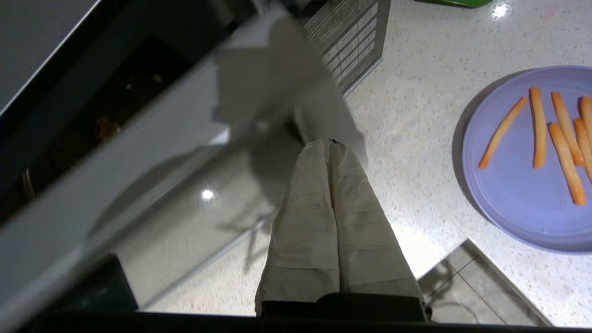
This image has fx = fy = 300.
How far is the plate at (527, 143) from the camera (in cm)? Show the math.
True span ~ 19.0 cm
Edges: (527, 72), (527, 243)
Apparent span = 243 - 72 = 171 px
Distance = focal length * true span / apparent span = 300 * 19.0 / 171 = 33.3 cm
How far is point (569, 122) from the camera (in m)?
0.33
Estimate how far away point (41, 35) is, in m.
0.12
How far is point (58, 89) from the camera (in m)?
0.13
